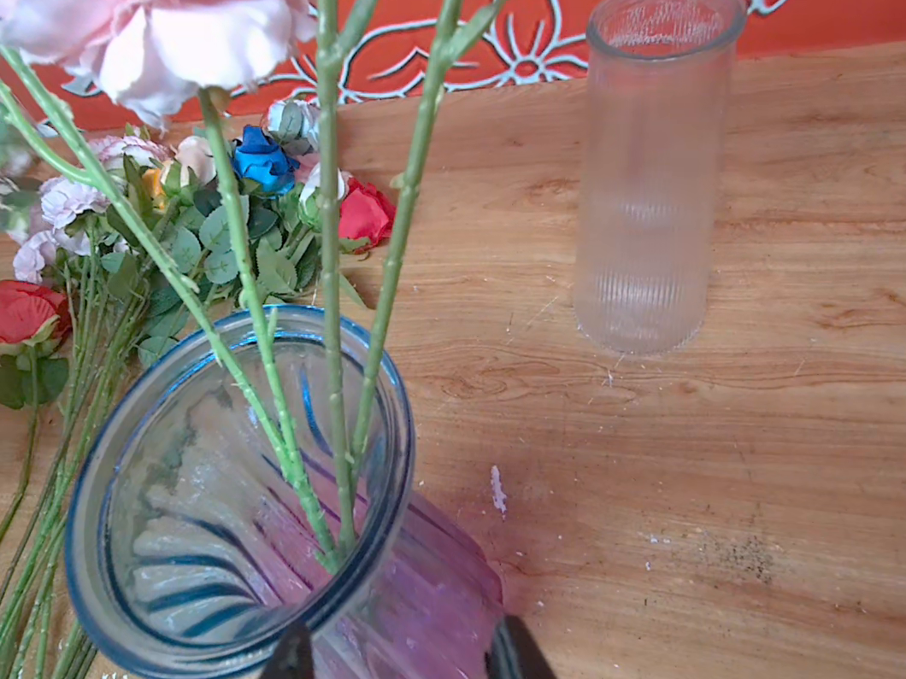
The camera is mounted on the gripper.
1. Does the vase at column 193, row 568 show up to the left of the hand in the frame? Return a boolean.
True
2. Which sideways move, left or right, gets the gripper away from the green flower stem at column 290, row 458?
Right.
3. The green flower stem at column 290, row 458 doesn't move. Which direction in the frame, up or down, does the vase at column 193, row 568 have to travel to reach it?
Up.
4. Does moving the gripper forward 0.1 m result in the fingertips passing the vase at column 193, row 568? Return a boolean.
True
